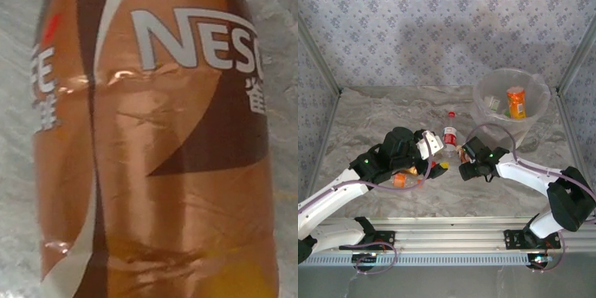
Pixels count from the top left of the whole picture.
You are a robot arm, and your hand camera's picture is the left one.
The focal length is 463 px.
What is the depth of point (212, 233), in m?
0.087
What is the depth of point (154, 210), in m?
0.086
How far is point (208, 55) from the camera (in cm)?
9.0
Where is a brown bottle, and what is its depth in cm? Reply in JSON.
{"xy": [151, 161], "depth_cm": 8.7}
